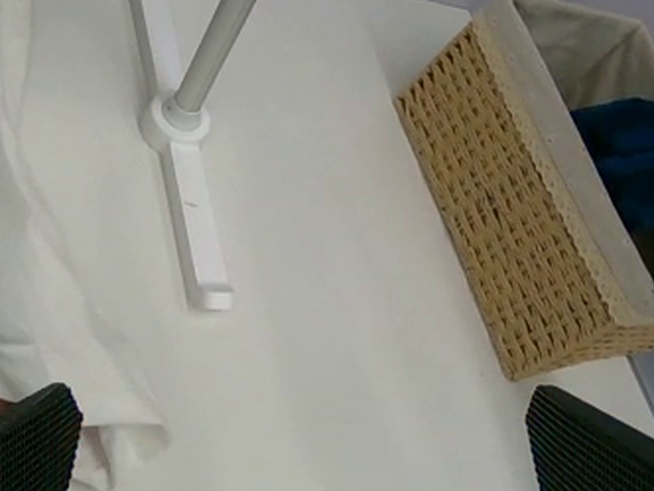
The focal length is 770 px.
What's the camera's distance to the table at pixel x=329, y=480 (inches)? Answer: 23.8
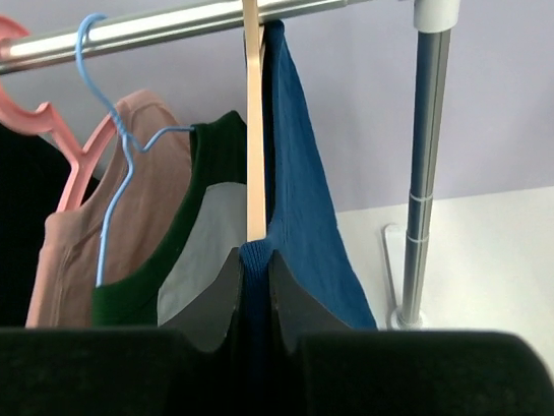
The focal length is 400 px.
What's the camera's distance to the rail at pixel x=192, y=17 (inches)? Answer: 9.2
